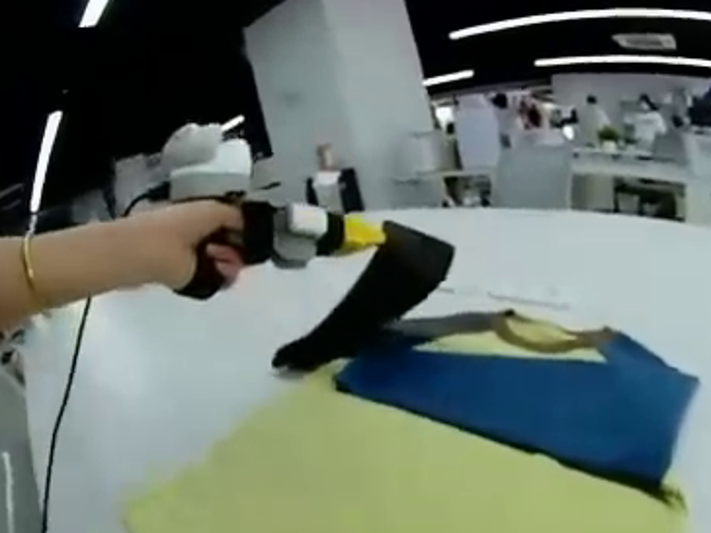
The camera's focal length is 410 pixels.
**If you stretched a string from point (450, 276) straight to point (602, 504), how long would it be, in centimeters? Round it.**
47

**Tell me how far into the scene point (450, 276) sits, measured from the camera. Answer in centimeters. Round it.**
64

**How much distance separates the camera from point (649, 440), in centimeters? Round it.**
21

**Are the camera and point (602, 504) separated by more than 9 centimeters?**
yes

